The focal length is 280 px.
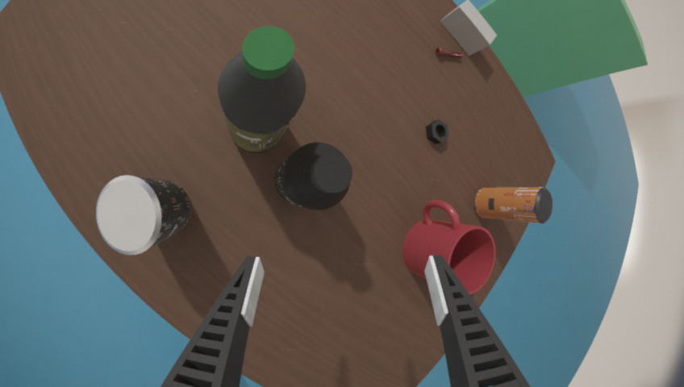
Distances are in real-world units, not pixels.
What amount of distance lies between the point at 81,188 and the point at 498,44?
68.51 inches

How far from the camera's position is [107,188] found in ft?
0.551

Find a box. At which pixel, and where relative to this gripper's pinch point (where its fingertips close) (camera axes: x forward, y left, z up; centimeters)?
[469, 28], offset (26.1, -22.4, 32.7)

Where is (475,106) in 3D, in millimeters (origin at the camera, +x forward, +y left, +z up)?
(445, -243, 158)

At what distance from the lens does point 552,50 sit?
0.965 metres

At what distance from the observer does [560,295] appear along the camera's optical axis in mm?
1795

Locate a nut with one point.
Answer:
(440,130)

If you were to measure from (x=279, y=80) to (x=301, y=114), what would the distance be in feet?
0.606

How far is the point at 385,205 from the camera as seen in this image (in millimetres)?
384

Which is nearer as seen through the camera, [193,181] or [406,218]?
[193,181]

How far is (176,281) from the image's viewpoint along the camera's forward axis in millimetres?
292

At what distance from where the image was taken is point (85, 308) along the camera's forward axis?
74.4 cm

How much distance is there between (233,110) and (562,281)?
270.7 cm

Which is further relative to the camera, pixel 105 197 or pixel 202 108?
pixel 202 108

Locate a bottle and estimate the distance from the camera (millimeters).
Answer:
(322, 174), 202 millimeters

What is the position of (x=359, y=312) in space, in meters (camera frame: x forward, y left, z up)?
(0.373, -0.025, -0.172)

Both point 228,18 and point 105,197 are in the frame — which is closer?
point 105,197

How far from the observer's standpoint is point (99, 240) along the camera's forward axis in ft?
0.838

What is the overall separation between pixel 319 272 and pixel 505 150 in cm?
41.6

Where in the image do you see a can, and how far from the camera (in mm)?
(140,212), 179 mm

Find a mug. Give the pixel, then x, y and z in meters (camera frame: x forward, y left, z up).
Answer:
(443, 241), at (0.319, -0.124, -0.059)

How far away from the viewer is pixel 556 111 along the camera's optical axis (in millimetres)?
1714

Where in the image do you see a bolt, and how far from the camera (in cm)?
(446, 52), 40.9 cm
